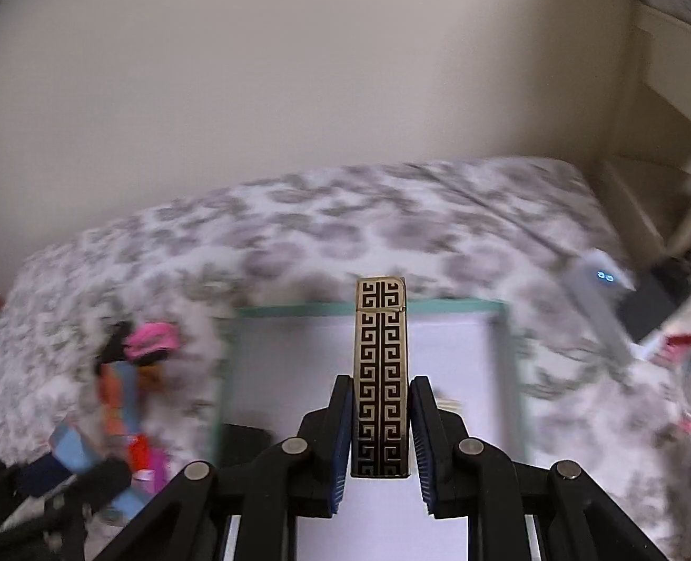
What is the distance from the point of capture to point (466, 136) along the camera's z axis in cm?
38.6

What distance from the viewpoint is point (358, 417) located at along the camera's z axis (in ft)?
0.34

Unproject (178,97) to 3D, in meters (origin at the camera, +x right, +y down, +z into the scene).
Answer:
(-0.235, -0.252, 0.351)

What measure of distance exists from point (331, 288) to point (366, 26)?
30.2 cm

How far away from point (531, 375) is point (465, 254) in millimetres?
134

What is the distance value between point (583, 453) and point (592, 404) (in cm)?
4.3

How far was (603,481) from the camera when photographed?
153 millimetres

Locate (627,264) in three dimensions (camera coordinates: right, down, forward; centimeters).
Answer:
(30.9, -2.3, 25.8)

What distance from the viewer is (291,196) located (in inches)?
15.81

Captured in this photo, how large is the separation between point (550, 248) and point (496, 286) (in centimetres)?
8.4

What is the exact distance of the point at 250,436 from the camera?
0.21m

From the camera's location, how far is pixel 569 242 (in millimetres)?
289

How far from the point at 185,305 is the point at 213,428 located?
0.15m

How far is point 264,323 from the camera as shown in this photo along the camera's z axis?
286 millimetres

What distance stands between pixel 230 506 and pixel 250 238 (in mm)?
336

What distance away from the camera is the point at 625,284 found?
21.5 cm

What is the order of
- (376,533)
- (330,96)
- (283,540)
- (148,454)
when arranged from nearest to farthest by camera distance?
(283,540)
(376,533)
(148,454)
(330,96)

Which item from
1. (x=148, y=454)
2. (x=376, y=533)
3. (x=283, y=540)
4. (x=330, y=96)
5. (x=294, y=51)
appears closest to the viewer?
(x=283, y=540)

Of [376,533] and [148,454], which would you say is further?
[148,454]

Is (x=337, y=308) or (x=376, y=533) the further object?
(x=337, y=308)

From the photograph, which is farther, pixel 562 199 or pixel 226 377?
pixel 562 199

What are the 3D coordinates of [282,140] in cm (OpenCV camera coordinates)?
(-8.9, -19.0, 40.5)

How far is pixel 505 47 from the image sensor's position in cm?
28.2
